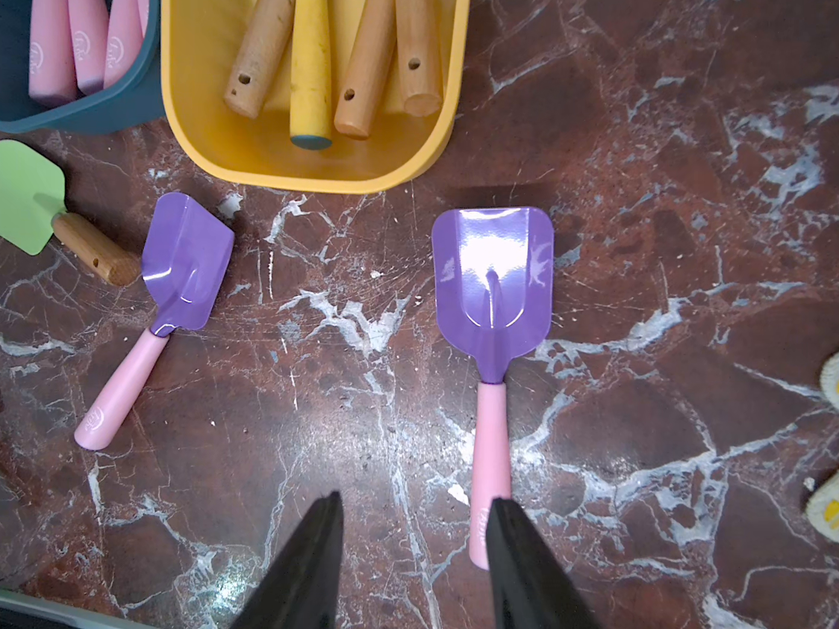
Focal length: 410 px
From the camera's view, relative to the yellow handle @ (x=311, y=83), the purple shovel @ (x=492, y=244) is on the right.
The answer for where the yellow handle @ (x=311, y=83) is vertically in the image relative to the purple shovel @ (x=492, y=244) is up.
